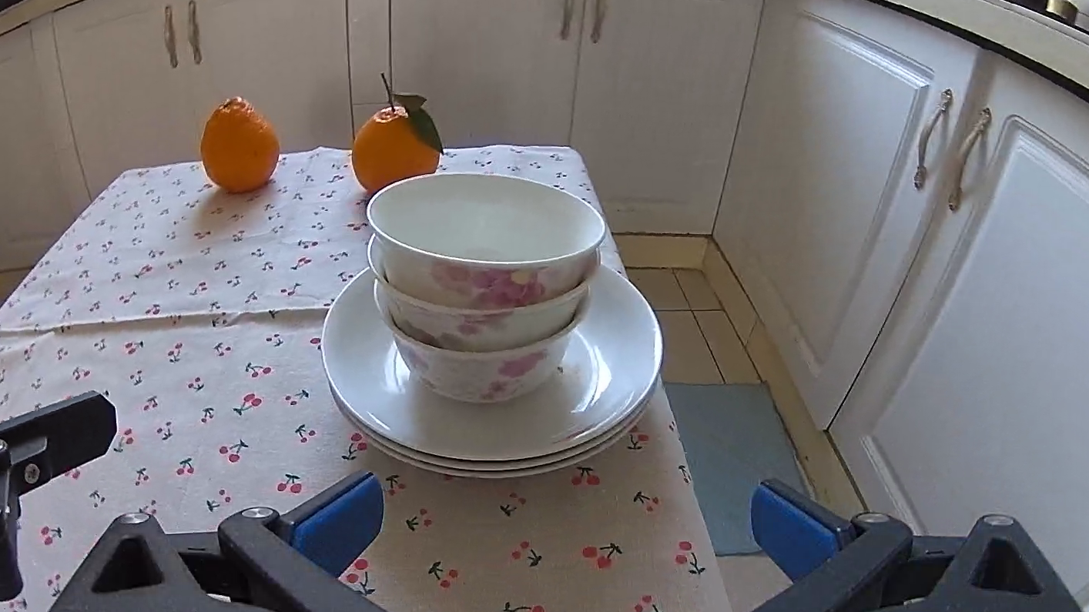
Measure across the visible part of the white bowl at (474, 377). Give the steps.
True size ≈ 7.8 cm
Edges: (401, 357), (564, 354)
Apparent size = sqrt((564 - 401)^2 + (357 - 354)^2) = 163 px
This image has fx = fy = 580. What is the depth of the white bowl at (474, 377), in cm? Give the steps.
Distance from the camera = focal length * true size / apparent size = 580 * 7.8 / 163 = 27.8 cm
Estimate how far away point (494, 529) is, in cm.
26.3
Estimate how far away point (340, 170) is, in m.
0.540
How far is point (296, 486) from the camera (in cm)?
26.5
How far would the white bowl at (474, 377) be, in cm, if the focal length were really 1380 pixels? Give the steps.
Distance from the camera = focal length * true size / apparent size = 1380 * 7.8 / 163 = 66.0 cm
